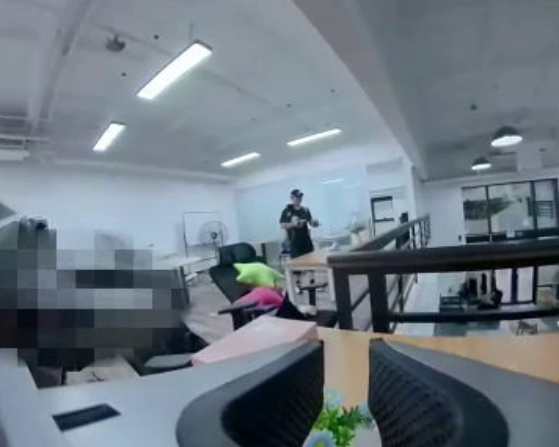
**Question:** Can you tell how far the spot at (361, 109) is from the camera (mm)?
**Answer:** 4760mm from the camera.

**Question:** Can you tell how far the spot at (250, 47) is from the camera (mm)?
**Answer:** 3022mm from the camera.

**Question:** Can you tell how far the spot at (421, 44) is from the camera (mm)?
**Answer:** 2493mm from the camera.

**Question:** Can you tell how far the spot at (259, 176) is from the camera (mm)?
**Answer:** 6740mm from the camera.

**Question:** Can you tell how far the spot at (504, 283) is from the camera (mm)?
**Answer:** 5149mm from the camera.

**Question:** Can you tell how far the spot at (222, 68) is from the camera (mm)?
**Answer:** 3477mm from the camera.

